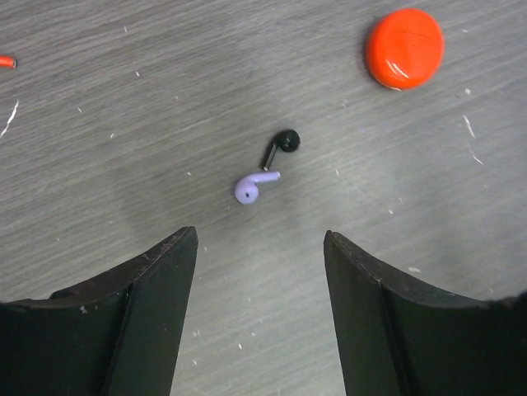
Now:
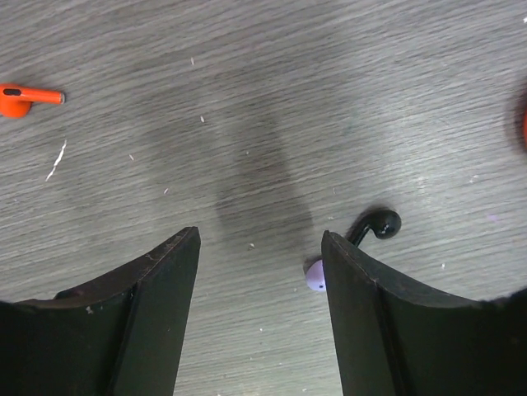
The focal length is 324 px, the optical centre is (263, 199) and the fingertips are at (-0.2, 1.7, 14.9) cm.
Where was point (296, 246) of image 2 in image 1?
[224, 170]
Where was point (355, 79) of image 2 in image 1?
[250, 36]
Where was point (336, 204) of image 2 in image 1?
[250, 131]
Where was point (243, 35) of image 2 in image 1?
[163, 8]
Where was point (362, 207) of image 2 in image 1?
[270, 132]
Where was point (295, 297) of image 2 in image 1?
[229, 214]
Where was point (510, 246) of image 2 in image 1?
[379, 150]
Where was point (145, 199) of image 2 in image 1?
[94, 144]
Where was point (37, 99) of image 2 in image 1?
out of view
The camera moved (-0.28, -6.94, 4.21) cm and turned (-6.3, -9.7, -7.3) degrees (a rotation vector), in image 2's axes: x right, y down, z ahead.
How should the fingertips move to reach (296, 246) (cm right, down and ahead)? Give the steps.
Same point in image 1: (224, 170)
Lens distortion: small
Corrected for the turn = (224, 170) rotated by (6.3, 9.7, 7.3) degrees = (285, 133)
Parallax in y = 133 - 246 = -113 px
Pixels from centre = 133 - 199 = -66 px
Depth = (focal length * move down - pixels from centre * move ahead) / parallax = (324 * (-6.94) - (-66) * 4.21) / (-113) = (-2248.56 - (-277.86)) / (-113) = -1970.7 / (-113) = 17.4 cm
Right of the camera = (x - centre x) * depth / focal length = (296 - 263) * 17.4 / 324 = 1.8 cm
Down from the camera = (y - centre y) * depth / focal length = (246 - 199) * 17.4 / 324 = 2.5 cm
Offset = (right, down, depth) - fingertips = (1.8, 2.5, 17.4) - (-0.2, 1.7, 14.9) = (2.0, 0.8, 2.5) cm
Between the fingers? no
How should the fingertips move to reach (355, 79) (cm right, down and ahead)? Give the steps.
Same point in image 1: (250, 36)
Lens distortion: small
Corrected for the turn = (250, 36) rotated by (6.3, 9.7, 7.3) degrees = (331, -11)
Parallax in y = -11 - 79 = -90 px
Pixels from centre = -11 - 199 = -210 px
Depth = (focal length * move down - pixels from centre * move ahead) / parallax = (324 * (-6.94) - (-210) * 4.21) / (-90) = (-2248.56 - (-884.1)) / (-90) = -1364.46 / (-90) = 15.2 cm
Right of the camera = (x - centre x) * depth / focal length = (355 - 263) * 15.2 / 324 = 4.3 cm
Down from the camera = (y - centre y) * depth / focal length = (79 - 199) * 15.2 / 324 = -5.6 cm
Offset = (right, down, depth) - fingertips = (4.3, -5.6, 15.2) - (-0.2, 1.7, 14.9) = (4.5, -7.3, 0.3) cm
Between the fingers? no
